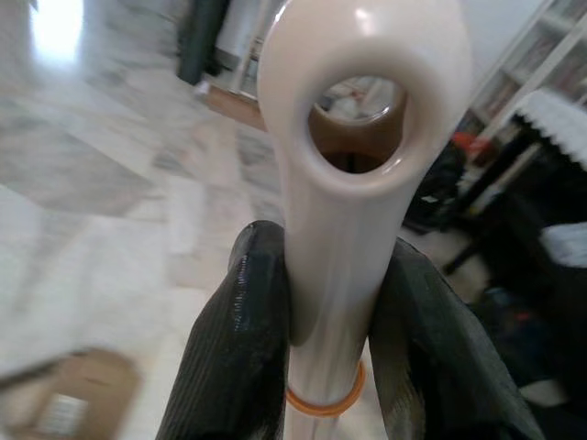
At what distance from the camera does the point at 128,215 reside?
1079mm

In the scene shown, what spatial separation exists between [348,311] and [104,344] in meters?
0.893

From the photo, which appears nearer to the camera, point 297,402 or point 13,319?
point 297,402

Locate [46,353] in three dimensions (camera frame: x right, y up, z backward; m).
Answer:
(-0.521, -0.281, -0.772)

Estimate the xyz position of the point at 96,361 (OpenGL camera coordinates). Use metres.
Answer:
(-0.416, -0.297, -0.770)

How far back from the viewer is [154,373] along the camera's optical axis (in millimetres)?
816

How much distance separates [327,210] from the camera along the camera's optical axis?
0.064m

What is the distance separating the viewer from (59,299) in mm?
840

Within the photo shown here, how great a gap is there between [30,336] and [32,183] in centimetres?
44.2

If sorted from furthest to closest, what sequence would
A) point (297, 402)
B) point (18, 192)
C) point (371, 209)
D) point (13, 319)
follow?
point (18, 192) > point (13, 319) > point (297, 402) > point (371, 209)

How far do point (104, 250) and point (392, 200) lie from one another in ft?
3.400

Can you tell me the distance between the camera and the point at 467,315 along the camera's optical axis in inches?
2.94

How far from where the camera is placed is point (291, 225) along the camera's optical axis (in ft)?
0.232

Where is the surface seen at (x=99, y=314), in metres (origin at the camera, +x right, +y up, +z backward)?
(-0.452, -0.221, -0.850)

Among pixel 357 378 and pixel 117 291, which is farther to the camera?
pixel 117 291

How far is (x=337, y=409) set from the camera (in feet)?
0.383

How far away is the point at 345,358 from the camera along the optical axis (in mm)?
94

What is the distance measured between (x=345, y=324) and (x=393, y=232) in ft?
0.080

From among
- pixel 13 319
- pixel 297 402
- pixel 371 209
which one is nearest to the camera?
pixel 371 209

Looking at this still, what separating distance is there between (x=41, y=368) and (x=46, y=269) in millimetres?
229

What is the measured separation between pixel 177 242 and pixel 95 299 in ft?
0.908

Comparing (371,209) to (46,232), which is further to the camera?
(46,232)

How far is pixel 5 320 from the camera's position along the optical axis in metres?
0.782
